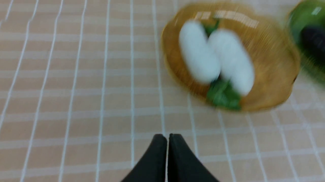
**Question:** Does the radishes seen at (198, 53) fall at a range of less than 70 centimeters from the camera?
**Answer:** Yes.

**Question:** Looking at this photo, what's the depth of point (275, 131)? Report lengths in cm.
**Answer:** 36.2

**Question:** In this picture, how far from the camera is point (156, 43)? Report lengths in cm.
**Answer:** 41.8

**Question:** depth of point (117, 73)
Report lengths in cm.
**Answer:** 38.3

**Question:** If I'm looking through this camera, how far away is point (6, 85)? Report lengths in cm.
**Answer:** 35.5

